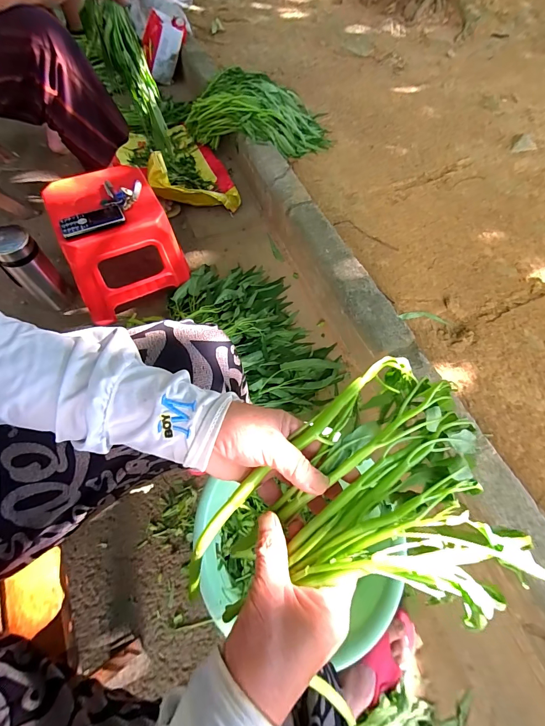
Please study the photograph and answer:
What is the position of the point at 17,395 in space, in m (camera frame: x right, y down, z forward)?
(-0.194, 0.022, 0.249)

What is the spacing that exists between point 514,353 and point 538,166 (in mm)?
840

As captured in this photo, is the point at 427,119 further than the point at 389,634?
Yes

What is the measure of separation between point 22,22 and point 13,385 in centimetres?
77.3

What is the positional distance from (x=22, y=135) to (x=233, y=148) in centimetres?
73.0

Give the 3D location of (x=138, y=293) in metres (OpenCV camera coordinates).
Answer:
(-0.335, -0.180, 0.795)

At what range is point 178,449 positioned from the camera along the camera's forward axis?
274 millimetres

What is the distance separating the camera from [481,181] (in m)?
1.07

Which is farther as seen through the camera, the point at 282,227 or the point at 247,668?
the point at 282,227

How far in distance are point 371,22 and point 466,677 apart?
2.46m

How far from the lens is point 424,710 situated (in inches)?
23.29

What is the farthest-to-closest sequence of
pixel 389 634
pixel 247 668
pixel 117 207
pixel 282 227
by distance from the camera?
pixel 282 227, pixel 117 207, pixel 389 634, pixel 247 668

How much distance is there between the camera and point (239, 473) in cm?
29.3

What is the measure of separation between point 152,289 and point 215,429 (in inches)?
25.59

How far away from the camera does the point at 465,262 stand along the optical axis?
0.91 metres

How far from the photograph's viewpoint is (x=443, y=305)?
846 millimetres

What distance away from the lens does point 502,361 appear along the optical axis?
792 mm

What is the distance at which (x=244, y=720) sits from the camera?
20.4cm

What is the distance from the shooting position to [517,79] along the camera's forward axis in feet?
4.55

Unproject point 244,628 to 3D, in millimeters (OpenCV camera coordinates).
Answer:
(-19, 167, 232)

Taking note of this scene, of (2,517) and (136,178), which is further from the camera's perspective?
(136,178)

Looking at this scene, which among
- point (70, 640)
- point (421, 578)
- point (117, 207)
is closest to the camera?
point (421, 578)

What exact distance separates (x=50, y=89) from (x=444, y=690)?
4.421 ft
